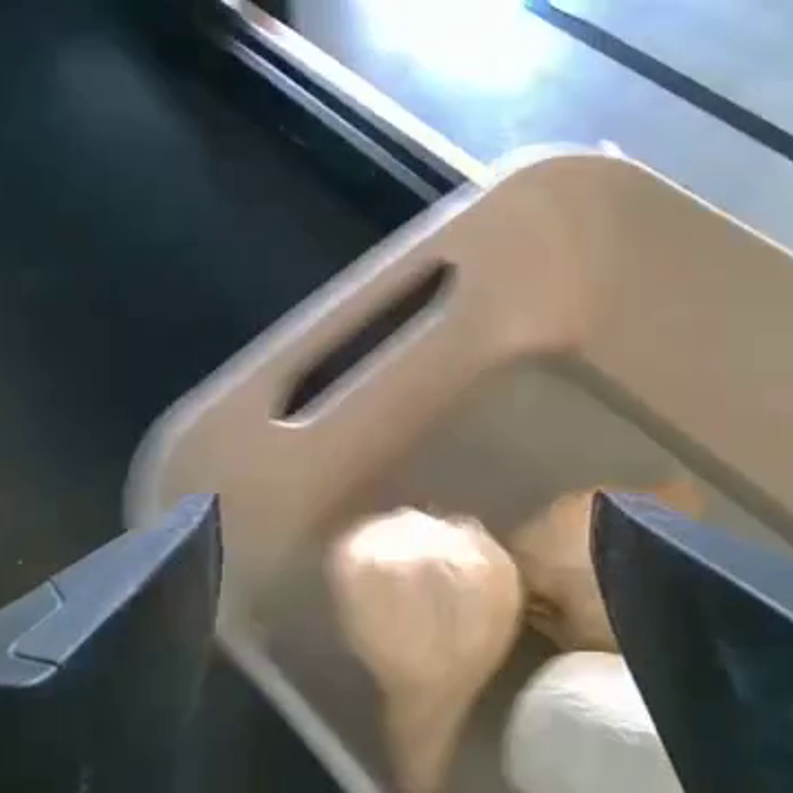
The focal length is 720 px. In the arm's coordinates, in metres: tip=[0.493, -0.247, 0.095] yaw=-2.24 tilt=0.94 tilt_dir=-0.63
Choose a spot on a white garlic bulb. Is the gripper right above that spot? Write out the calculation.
White garlic bulb: at (424, 580)
Going straight down, the gripper lands at: (415, 616)
Gap right in the image ≈ 0.002 m
Gap up in the image ≈ 0.007 m
Image right, in the arm's axes = (cos(yaw), sin(yaw)) = (cos(-2.24), sin(-2.24)) = (-0.620, -0.784)
Image up, in the arm's axes = (-sin(yaw), cos(yaw)) = (0.784, -0.620)
Move = gap right × image right + gap up × image up = 0.002 × (-0.620, -0.784) + 0.007 × (0.784, -0.620) = (0.004, -0.006) m
Target = tip + move = (0.493, -0.247) + (0.004, -0.006) = (0.497, -0.253) m
Distance to move = √(0.004² + (-0.006)²) = 0.007 m
Lined up (within 0.02 m)? 0.007 < 0.02, so yes
